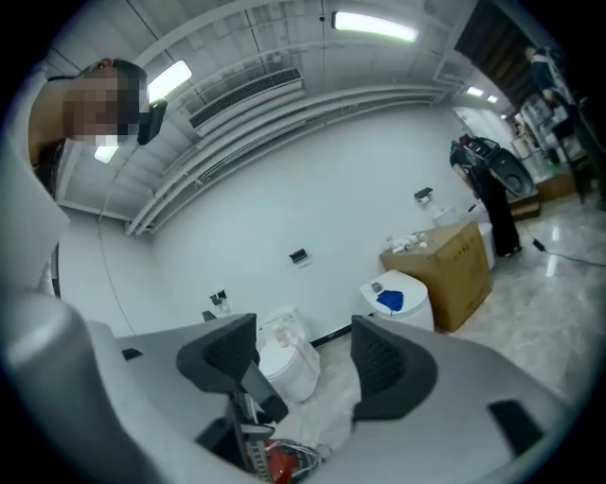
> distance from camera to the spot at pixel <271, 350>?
About 0.95 meters.
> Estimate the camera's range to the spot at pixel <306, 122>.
About 1.59 meters.
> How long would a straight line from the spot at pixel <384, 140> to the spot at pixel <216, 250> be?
About 2.69 meters.
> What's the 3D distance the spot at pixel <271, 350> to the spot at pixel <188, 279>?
About 1.53 meters.
